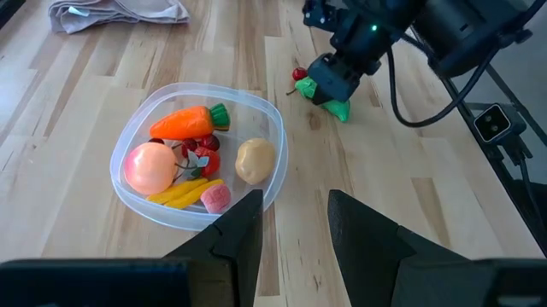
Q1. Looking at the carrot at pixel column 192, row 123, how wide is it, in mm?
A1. 34 millimeters

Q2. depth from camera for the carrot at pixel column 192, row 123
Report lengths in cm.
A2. 31.8 centimeters

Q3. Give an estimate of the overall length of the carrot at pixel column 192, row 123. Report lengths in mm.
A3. 92 millimeters

